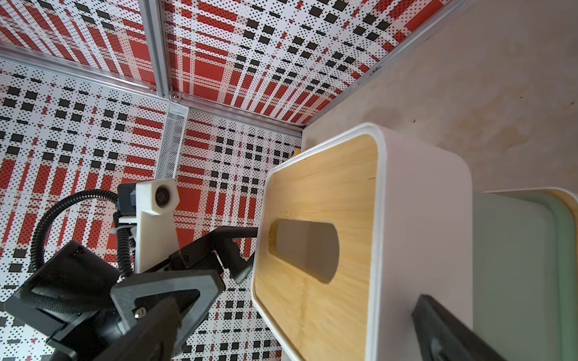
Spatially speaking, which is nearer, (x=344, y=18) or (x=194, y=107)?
(x=344, y=18)

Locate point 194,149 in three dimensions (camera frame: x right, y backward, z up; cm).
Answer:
(-29.8, -76.9, 9.2)

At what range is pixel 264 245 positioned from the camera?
0.772 ft

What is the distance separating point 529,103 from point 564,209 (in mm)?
169

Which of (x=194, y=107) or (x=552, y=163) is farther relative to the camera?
(x=194, y=107)

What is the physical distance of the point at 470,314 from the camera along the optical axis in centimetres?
10.9

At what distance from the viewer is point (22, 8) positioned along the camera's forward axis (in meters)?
0.487

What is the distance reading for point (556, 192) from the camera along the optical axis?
165 mm

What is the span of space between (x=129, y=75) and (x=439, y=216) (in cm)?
82.5

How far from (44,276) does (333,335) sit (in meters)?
0.270

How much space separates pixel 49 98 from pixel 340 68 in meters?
0.765

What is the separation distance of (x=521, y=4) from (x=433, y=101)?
0.447ft

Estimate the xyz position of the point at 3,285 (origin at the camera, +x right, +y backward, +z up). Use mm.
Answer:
(-655, -565, -224)

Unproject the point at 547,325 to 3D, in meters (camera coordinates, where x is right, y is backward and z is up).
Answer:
(0.159, -0.149, -0.083)

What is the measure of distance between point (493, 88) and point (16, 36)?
0.960 meters

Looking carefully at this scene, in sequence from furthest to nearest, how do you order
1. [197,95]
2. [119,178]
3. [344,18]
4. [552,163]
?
[197,95] > [119,178] > [344,18] > [552,163]

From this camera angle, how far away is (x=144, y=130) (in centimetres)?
72.0

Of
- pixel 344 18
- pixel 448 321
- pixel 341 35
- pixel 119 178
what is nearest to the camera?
pixel 448 321

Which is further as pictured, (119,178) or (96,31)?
(119,178)

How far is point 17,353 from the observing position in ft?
1.834

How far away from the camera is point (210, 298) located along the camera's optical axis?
181 mm

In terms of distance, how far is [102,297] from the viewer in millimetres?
247

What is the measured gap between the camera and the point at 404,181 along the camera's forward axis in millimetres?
103
